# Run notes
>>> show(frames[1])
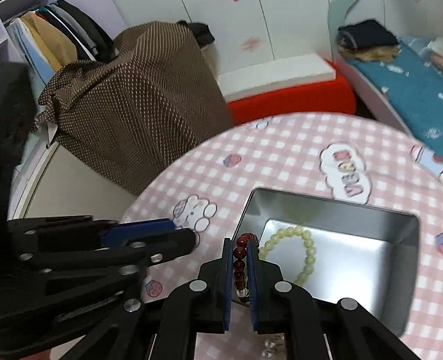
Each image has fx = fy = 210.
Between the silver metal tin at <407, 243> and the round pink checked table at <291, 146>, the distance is 0.20 m.
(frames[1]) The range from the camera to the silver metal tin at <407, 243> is 0.12 m.
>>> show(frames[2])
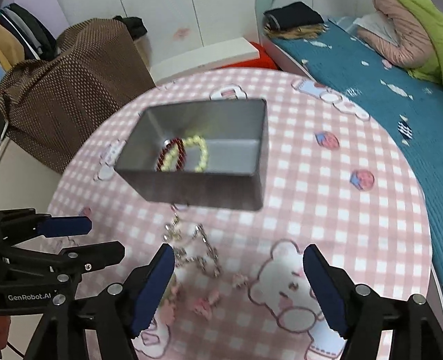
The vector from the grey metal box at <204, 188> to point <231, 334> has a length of 0.14 m.
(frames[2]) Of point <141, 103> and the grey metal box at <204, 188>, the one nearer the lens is the grey metal box at <204, 188>.
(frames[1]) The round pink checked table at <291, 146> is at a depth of 0.28 m.
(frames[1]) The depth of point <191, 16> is 0.93 m.
